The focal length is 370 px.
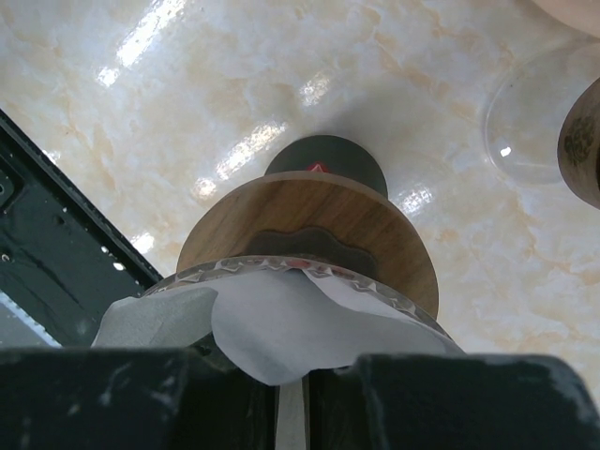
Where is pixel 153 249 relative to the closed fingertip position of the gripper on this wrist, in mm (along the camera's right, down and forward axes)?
(-119, -2, 158)

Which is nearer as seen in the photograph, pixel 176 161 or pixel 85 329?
pixel 176 161

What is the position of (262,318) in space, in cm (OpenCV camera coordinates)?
(-0.7, 1.7, 6.9)

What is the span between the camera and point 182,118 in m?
0.264

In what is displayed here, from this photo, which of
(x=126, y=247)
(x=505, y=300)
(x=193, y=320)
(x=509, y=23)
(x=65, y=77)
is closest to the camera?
(x=193, y=320)

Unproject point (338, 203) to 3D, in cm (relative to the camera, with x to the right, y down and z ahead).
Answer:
(1.3, -0.8, 12.2)

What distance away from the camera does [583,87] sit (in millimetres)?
226

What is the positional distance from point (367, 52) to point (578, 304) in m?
0.246

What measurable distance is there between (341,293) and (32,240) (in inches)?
13.21

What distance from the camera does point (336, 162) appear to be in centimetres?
24.0

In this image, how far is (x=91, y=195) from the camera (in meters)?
0.295

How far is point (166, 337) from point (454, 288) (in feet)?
0.844

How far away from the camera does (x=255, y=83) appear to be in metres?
0.249

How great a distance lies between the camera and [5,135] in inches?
11.21

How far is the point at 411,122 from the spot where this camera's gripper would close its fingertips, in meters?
0.155

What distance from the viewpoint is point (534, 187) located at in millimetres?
252

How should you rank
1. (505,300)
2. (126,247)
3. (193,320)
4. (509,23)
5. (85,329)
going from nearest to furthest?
(193,320)
(509,23)
(505,300)
(126,247)
(85,329)

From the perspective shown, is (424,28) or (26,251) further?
(26,251)

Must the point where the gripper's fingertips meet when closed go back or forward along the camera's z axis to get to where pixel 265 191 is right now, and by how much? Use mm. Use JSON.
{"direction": "back", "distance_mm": 25}

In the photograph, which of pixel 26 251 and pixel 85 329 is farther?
pixel 85 329

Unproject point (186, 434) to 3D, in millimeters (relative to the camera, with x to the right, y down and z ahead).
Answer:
(-10, 19, 33)

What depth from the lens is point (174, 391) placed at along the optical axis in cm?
3.2

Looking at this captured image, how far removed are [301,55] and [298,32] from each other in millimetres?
14

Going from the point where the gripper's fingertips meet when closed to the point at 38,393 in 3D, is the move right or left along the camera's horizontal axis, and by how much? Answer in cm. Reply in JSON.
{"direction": "left", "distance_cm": 1.9}

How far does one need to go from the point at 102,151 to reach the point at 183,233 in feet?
0.286

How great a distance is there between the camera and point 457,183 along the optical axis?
25.7 centimetres

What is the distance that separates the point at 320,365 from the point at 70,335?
1.186ft
